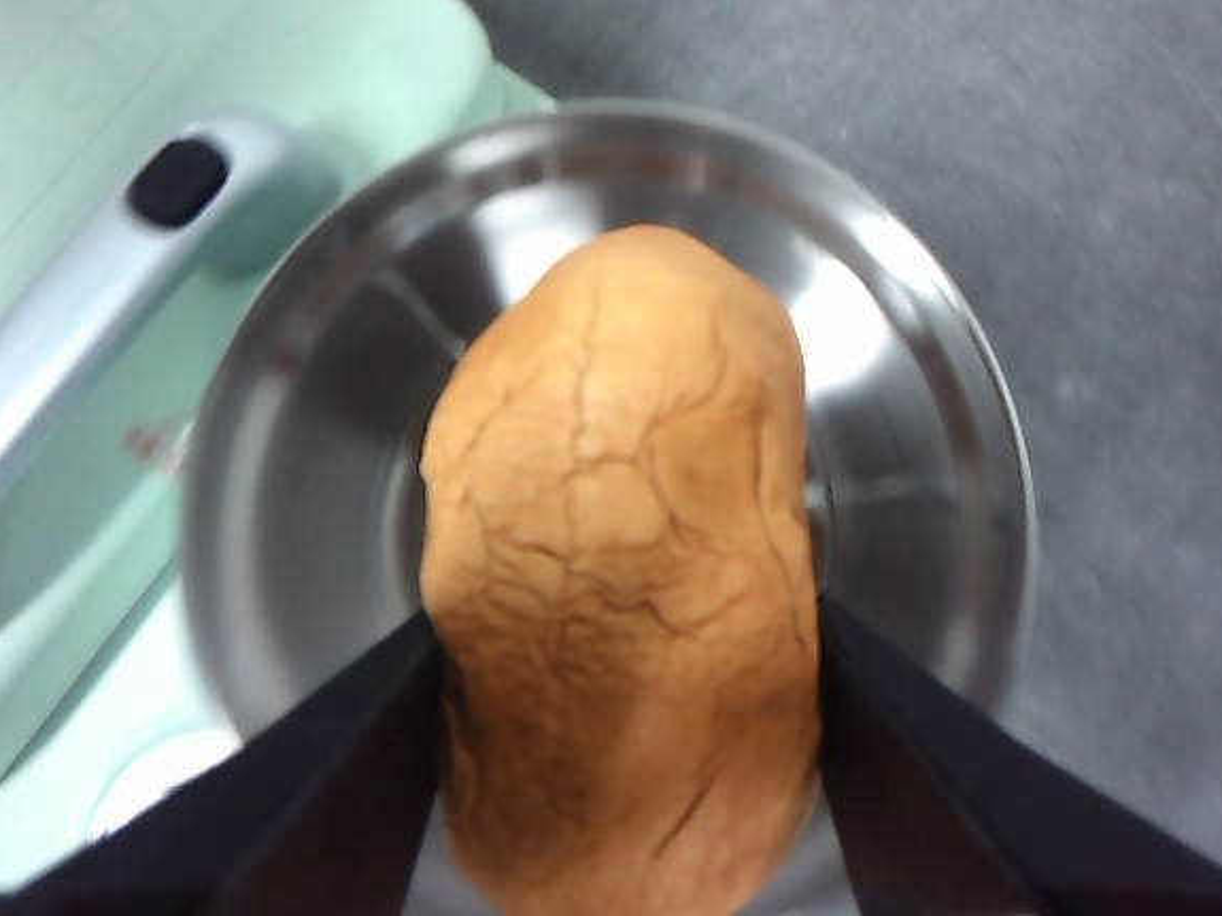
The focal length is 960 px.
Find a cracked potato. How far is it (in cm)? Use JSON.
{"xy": [623, 572], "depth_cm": 10.3}
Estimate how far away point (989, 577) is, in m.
0.175
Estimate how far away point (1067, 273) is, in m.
0.333
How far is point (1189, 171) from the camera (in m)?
0.341
